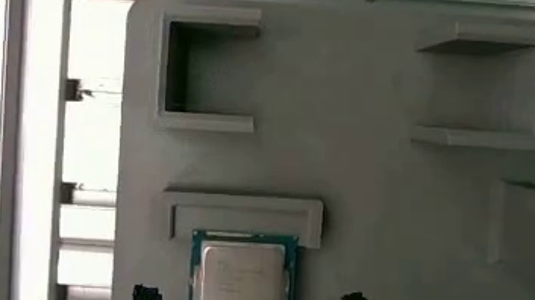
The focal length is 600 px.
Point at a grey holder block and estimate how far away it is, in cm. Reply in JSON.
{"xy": [490, 97], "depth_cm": 22.0}
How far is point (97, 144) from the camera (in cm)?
23.2
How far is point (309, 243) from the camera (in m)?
0.215
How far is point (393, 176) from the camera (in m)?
0.226
